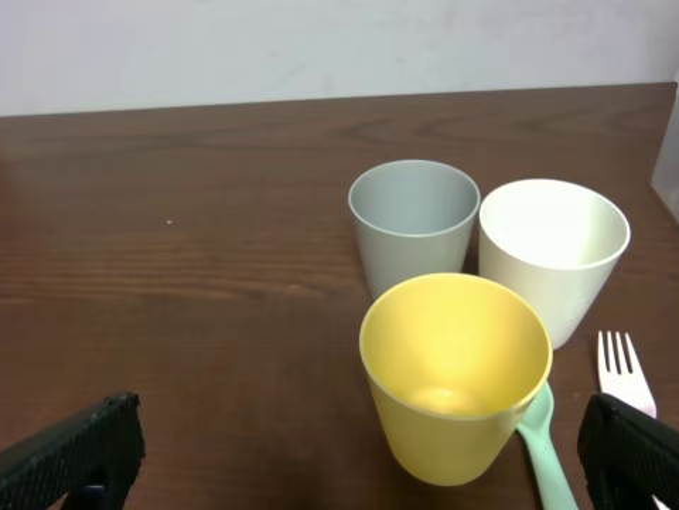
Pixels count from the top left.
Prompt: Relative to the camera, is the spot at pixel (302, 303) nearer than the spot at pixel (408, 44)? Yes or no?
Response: Yes.

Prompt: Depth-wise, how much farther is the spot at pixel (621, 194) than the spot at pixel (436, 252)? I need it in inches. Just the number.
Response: 5.4

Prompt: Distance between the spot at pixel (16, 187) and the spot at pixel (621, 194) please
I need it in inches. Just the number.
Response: 22.9

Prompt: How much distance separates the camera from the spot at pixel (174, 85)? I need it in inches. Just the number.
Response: 23.1

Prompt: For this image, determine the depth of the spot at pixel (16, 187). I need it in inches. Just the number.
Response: 18.8

